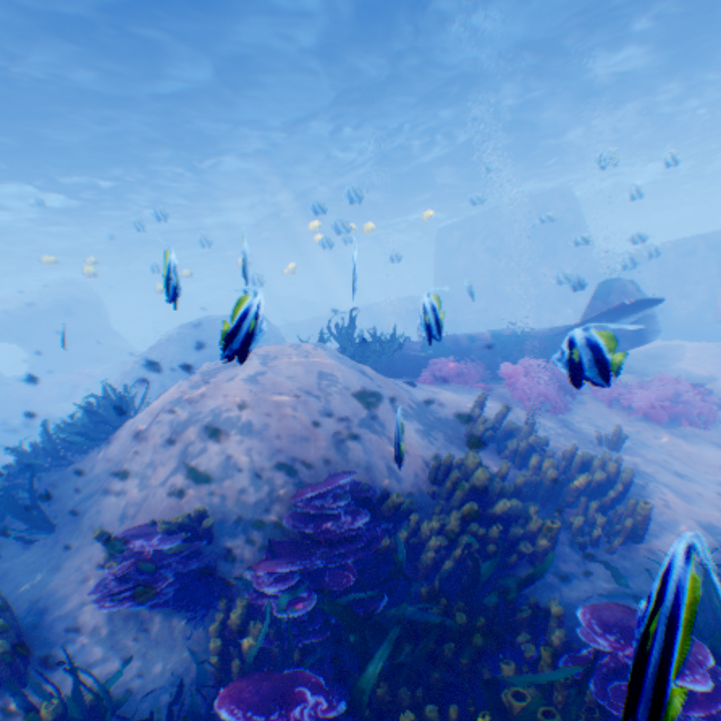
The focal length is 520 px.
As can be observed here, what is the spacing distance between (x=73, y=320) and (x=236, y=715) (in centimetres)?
3381

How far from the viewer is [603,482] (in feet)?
25.6

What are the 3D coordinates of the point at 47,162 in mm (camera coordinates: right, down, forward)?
(-13027, -8234, 21319)

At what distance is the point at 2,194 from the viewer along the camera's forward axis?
79.3ft

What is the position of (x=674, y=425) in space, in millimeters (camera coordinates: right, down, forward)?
(6937, 1448, 11528)

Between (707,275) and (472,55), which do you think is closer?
(472,55)

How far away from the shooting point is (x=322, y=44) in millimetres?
15723

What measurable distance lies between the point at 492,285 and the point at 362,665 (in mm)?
29399

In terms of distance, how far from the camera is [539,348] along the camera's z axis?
12.8 m

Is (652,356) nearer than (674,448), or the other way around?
(674,448)

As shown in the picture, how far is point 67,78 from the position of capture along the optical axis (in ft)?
51.1

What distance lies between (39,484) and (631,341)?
13.4 meters

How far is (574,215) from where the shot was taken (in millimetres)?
31085

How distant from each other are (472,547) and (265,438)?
9.69 ft

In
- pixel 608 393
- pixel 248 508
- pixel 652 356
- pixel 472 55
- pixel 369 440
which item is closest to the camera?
pixel 248 508

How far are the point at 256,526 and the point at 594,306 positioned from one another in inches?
423

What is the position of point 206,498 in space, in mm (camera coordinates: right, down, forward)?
(-1916, 1711, 6383)

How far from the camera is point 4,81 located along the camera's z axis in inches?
602

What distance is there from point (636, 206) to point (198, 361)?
150ft

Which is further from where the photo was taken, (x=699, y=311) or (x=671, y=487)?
(x=699, y=311)

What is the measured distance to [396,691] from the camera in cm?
439

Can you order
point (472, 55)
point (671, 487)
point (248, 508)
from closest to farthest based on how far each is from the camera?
point (248, 508)
point (671, 487)
point (472, 55)

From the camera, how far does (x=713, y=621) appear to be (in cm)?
541
